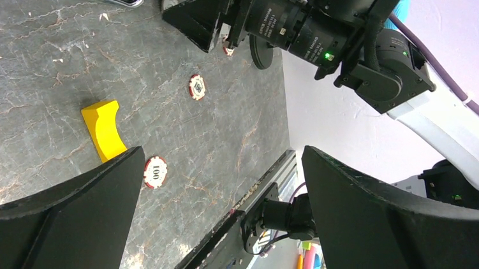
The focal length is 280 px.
end effector to the small round chip at (155, 173) axial	3.4 inches.
the yellow curved block at (99, 114) along-axis distance ahead of gripper	3.4 inches.
the yellow curved block at (99, 114) side-to-side offset relative to the gripper	4.6 inches to the left.
the small round chip at (155, 173) lateral side relative to the gripper	Left.
